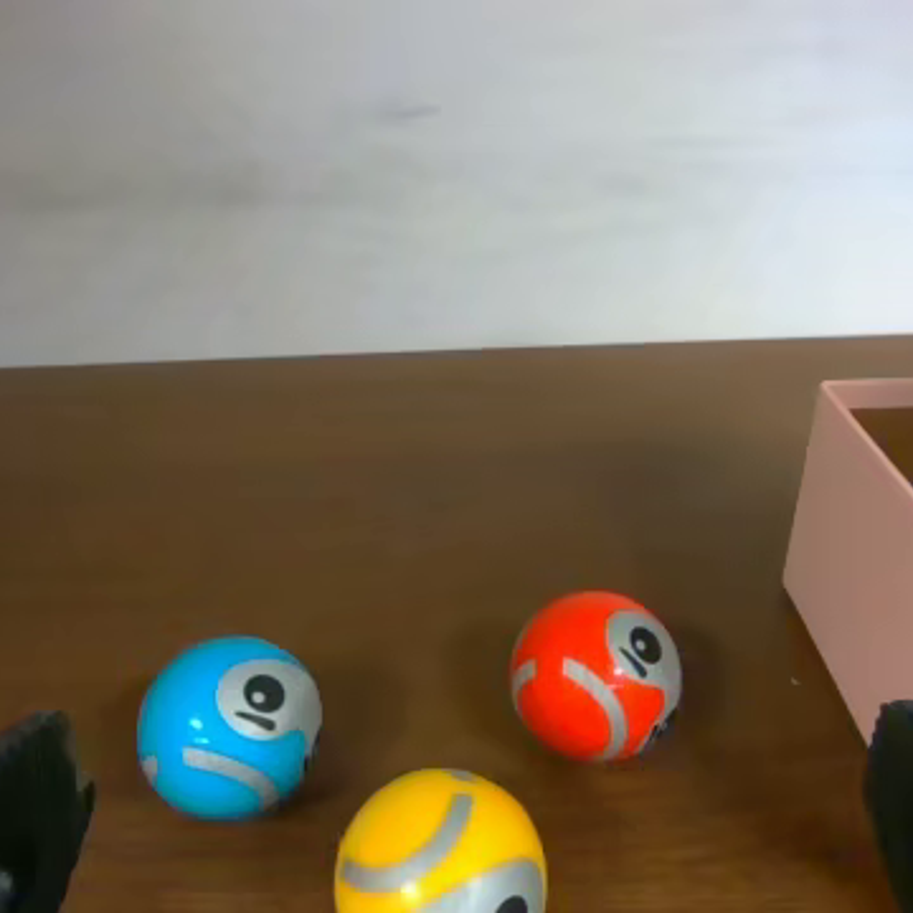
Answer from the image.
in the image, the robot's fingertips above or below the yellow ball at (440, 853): above
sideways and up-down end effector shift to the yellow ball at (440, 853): left: 0.011 m, down: 0.110 m
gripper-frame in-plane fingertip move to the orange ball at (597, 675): right: 0.037 m, down: 0.109 m
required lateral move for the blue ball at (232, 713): left
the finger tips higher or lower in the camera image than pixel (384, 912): higher
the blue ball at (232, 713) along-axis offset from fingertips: 0.120 m
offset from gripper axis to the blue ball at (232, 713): left: 0.077 m, down: 0.109 m
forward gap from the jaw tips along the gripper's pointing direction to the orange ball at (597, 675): 0.139 m
